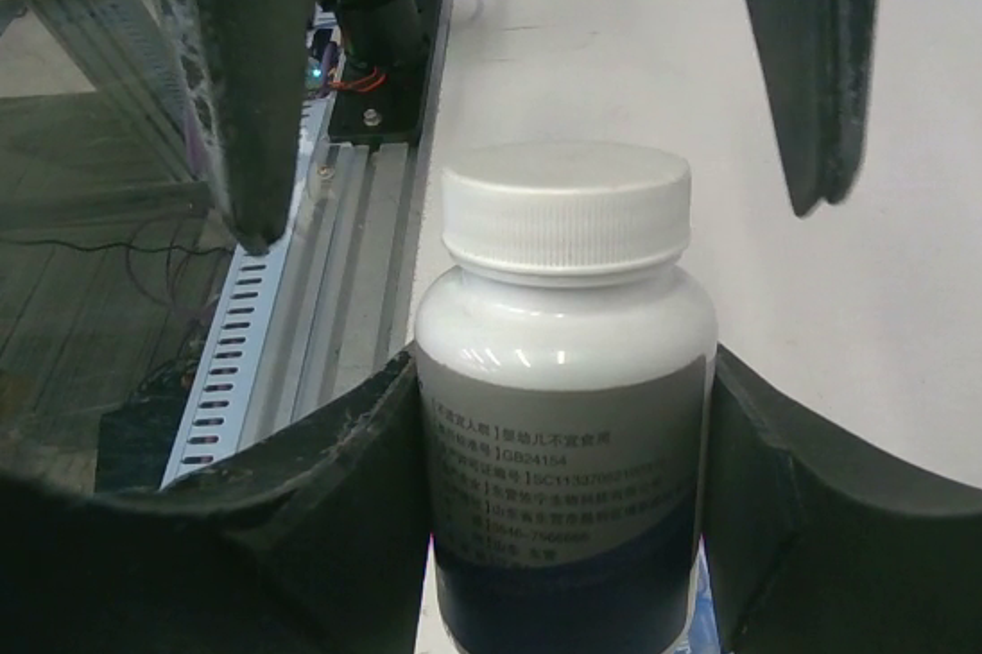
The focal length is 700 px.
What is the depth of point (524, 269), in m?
0.095
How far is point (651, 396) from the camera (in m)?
0.101
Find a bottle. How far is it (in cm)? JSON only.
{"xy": [567, 335], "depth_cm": 9.7}
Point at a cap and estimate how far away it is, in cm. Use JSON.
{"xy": [527, 208], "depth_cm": 9.4}
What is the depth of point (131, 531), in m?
0.044
